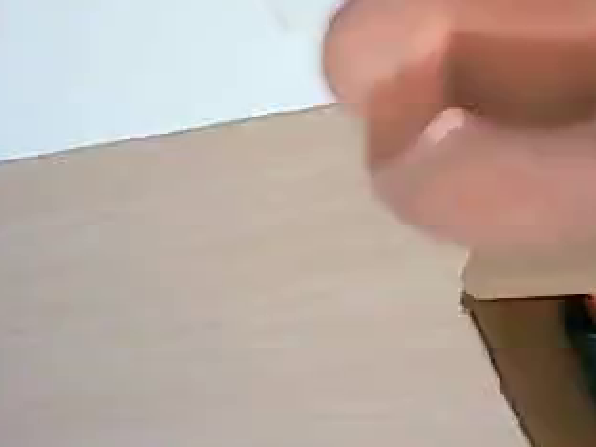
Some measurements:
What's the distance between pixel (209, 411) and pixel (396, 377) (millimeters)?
79
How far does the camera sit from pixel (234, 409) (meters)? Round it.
0.35
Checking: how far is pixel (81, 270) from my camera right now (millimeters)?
325
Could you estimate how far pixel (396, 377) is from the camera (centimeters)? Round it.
32
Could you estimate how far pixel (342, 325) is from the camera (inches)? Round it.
12
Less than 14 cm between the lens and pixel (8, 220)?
No.
